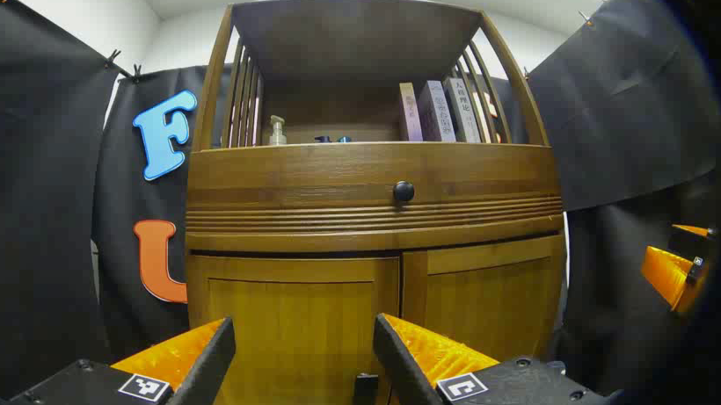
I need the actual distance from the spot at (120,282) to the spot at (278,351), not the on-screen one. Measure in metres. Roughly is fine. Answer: 0.67 m
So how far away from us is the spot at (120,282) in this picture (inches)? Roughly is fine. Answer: 23 in
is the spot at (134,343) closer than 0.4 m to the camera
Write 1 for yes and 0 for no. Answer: 0
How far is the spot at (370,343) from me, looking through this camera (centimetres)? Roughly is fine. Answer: 31 cm
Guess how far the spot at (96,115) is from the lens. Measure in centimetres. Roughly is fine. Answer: 53 cm
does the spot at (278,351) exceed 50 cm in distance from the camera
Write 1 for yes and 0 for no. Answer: 0
